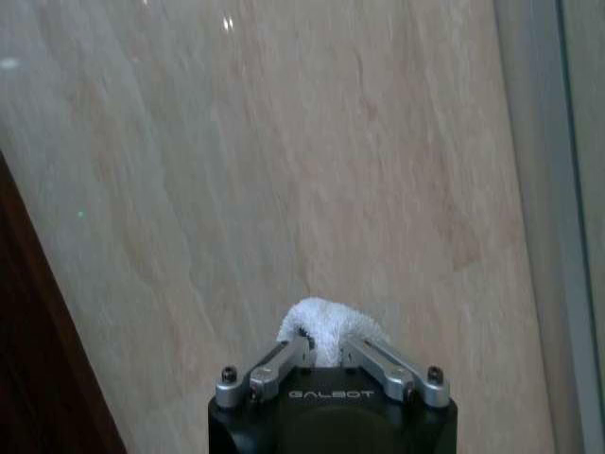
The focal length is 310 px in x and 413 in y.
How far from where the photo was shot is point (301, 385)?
13.2 centimetres

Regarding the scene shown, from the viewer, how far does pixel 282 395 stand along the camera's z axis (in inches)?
5.01

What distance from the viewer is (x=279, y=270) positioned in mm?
335

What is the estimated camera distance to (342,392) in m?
0.128
